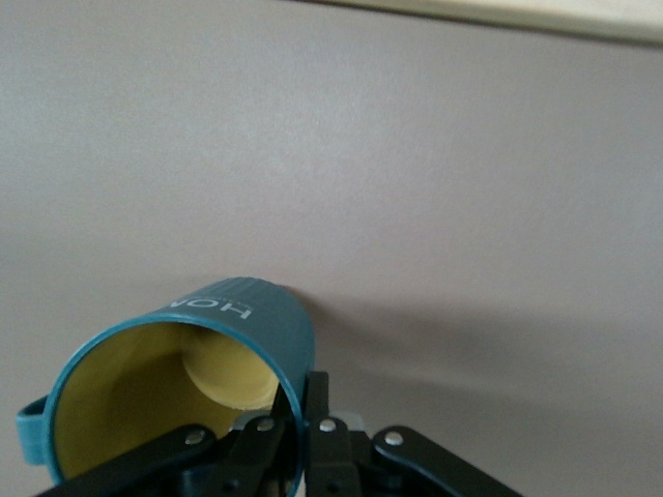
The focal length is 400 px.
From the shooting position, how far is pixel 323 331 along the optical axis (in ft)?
0.792

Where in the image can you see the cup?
(223, 331)

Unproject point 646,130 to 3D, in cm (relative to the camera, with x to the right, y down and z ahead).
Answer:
(17.3, -6.6, 22.0)

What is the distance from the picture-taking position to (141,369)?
177 millimetres

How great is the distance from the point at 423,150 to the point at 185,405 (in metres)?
0.187

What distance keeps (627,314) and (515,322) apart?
0.203 ft

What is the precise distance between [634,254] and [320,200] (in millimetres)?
180

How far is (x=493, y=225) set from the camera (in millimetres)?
230

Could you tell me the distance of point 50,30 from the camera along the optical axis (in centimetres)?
24.8

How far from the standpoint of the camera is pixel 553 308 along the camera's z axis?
229 mm

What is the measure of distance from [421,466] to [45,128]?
0.287m

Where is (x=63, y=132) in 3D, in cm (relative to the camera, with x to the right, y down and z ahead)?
(-17.1, -7.5, 25.1)

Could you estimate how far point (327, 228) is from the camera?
0.782 ft

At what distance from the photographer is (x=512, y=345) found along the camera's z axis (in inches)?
9.13

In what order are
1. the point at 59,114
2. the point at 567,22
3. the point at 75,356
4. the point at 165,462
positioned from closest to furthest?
the point at 165,462, the point at 75,356, the point at 567,22, the point at 59,114

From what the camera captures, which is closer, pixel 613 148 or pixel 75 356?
pixel 75 356

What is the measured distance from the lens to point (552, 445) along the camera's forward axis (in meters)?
0.233

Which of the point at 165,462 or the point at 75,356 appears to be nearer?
the point at 165,462
